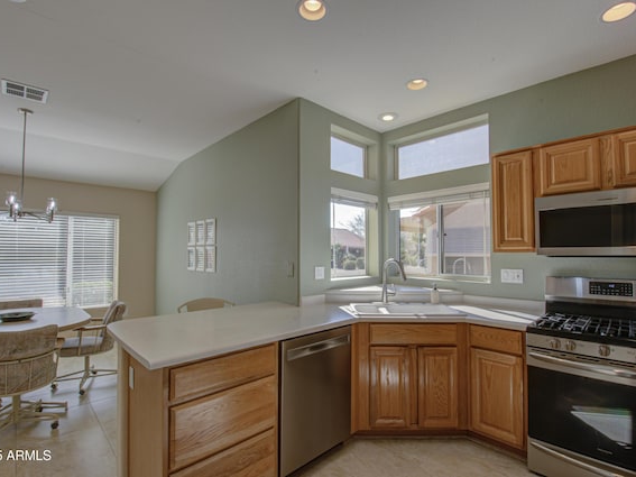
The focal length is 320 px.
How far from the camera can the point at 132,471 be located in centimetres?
174

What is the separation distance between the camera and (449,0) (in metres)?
1.69

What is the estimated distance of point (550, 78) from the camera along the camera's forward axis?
7.92 feet

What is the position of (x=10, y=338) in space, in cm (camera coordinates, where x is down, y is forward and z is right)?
(70, 235, -216)

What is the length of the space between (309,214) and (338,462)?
187 cm

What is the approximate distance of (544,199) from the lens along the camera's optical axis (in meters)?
2.15

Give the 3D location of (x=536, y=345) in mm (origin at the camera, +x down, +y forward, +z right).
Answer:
(651, 1897, 1340)

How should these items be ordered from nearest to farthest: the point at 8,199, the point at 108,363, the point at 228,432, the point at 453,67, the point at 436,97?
the point at 228,432 → the point at 453,67 → the point at 436,97 → the point at 8,199 → the point at 108,363

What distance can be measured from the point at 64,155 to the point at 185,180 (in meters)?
1.44

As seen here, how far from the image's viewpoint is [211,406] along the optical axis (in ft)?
5.21

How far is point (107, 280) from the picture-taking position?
532cm

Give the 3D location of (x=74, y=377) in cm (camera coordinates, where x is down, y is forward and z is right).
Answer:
(152, 360, -265)

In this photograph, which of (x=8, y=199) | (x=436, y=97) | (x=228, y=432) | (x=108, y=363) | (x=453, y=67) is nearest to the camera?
(x=228, y=432)

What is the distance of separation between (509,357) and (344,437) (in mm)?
1244

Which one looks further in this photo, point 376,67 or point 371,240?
point 371,240

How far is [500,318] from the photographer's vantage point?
220 cm

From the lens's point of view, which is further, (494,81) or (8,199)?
(8,199)

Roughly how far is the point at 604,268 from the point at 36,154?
5988 mm

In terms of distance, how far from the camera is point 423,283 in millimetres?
3263

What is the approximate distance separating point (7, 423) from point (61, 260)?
302 cm

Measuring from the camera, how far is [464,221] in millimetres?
3026

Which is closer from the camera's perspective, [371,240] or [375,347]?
[375,347]

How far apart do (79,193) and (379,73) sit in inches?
193
